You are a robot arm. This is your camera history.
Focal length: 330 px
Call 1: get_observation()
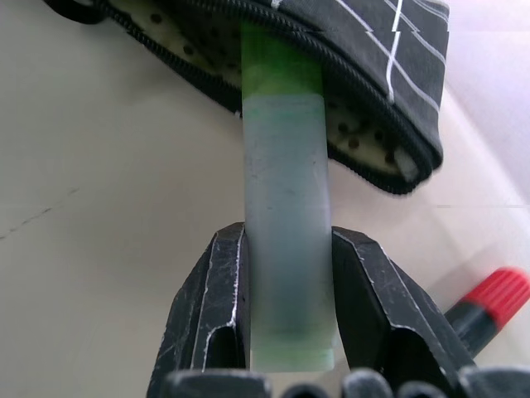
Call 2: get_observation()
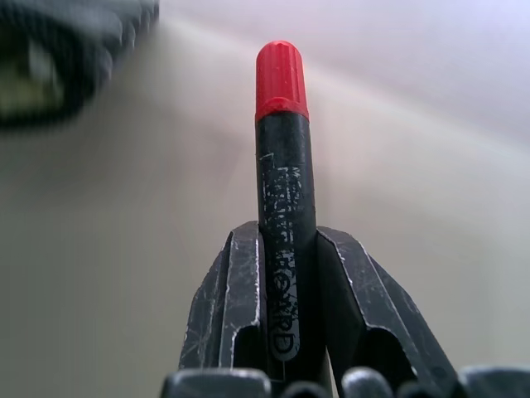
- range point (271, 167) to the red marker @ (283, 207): 1.3 cm.
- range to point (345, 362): 6.4 cm.
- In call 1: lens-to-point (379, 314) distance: 5.9 cm.
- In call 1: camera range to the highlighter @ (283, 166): 8.7 cm.
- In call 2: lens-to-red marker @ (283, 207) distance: 8.6 cm.
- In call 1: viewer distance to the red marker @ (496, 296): 15.2 cm.
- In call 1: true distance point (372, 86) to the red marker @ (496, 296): 12.3 cm.
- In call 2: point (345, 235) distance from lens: 8.1 cm.
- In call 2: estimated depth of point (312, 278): 8.0 cm.
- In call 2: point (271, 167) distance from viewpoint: 9.2 cm.
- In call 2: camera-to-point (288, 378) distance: 7.0 cm.
